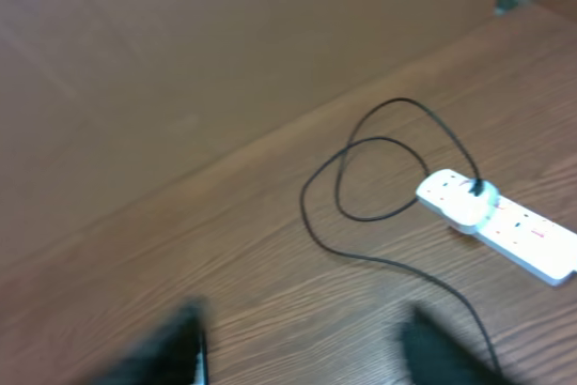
Centering the tool tip on the strip at (505, 218) calls for a sideways translation of 0.249 m right.
Along the tool axis, the strip at (505, 218) sits beyond the tool tip by 0.317 m.
